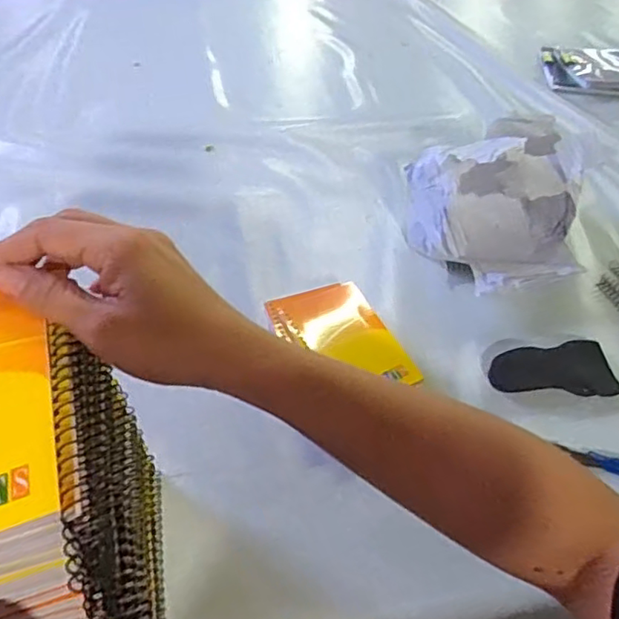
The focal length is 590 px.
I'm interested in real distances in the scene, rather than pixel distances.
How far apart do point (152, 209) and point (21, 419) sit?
1.697 feet

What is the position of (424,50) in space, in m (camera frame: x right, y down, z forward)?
(0.209, -0.469, 1.007)

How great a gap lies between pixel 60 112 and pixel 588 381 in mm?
781

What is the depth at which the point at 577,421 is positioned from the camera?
0.52 m

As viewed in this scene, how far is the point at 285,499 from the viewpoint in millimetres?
481

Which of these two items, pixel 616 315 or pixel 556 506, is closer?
pixel 556 506

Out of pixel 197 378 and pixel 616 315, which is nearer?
pixel 197 378

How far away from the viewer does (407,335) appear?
59.0 cm

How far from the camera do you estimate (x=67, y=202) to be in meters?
0.73

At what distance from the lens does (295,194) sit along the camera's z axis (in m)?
0.74

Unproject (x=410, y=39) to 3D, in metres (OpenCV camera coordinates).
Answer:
(0.191, -0.505, 1.040)

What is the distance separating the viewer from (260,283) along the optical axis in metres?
0.66

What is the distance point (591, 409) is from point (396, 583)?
232 millimetres

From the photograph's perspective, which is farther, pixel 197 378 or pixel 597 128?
pixel 597 128

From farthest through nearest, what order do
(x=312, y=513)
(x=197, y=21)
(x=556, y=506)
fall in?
(x=197, y=21) > (x=312, y=513) > (x=556, y=506)

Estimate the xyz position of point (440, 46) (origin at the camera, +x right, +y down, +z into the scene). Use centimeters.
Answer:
(23.6, -47.2, 99.4)

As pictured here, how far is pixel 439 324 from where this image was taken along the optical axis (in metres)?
0.59

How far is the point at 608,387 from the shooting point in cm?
52.8

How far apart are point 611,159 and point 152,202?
24.03 inches

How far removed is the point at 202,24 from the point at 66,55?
26.5 centimetres

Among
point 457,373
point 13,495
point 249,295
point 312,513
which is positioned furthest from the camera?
point 249,295

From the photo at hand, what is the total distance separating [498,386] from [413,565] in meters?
0.18

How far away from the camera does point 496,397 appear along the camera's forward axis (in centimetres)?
53.8
